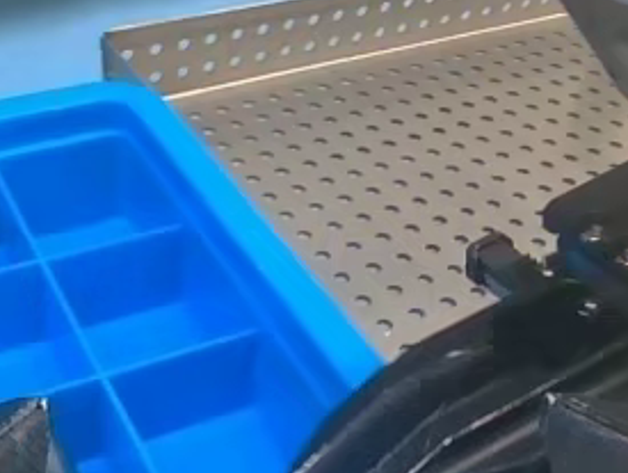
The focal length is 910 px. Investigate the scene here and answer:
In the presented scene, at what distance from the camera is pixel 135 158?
1.084 ft

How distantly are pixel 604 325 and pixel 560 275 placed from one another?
16 millimetres

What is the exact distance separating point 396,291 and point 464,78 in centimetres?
17.8

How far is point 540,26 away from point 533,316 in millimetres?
399

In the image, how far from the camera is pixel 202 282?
0.30 m

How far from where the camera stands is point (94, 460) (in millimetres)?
255

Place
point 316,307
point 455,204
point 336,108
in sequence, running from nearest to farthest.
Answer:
1. point 316,307
2. point 455,204
3. point 336,108

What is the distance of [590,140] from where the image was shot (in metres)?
0.45

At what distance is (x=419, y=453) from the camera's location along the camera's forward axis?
0.17m

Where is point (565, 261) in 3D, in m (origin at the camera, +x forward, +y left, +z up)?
(0.185, -0.049, -0.006)

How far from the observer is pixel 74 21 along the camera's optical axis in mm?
490

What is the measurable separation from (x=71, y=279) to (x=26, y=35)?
23.0cm

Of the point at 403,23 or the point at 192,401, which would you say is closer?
the point at 192,401

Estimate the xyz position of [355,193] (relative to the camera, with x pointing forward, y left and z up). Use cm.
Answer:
(39.7, -1.7, 1.8)

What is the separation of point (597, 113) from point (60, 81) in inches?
10.47

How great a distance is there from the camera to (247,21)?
448mm

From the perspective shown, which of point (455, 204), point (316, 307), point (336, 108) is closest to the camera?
point (316, 307)

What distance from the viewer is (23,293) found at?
11.17 inches

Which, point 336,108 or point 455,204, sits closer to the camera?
point 455,204

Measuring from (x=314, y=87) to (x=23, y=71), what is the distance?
0.475 feet

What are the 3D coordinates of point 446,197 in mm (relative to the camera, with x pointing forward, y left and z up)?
(406, -57, 16)

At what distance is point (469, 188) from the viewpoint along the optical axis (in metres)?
0.41

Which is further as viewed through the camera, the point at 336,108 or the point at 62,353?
the point at 336,108
